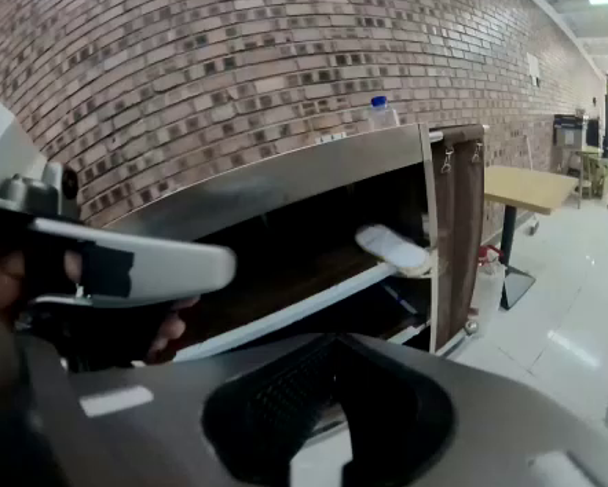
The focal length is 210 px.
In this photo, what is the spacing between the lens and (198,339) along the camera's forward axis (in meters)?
0.444

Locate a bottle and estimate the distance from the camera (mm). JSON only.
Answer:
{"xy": [378, 109], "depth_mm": 352}

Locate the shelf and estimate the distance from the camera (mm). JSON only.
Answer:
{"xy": [274, 205], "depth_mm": 324}

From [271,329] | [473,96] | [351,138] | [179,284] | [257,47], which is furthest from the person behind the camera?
[473,96]

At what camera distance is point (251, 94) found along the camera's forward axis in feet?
2.152

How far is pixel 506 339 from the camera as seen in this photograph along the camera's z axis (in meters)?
0.743

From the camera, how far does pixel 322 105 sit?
721 mm

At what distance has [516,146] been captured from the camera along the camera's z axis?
3.403 ft

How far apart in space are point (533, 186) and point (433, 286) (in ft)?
2.732

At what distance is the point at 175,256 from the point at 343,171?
0.968 ft

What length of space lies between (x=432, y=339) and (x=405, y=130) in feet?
2.171

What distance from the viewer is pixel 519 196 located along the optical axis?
58.9 centimetres

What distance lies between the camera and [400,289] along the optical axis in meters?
0.723

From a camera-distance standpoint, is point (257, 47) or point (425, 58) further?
point (425, 58)

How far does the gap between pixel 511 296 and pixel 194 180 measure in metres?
1.769

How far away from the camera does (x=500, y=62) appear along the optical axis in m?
0.748

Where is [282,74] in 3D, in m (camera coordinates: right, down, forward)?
(-0.101, -0.621, 0.648)

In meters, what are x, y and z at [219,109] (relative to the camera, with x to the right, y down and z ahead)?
(-0.317, -0.469, 0.654)
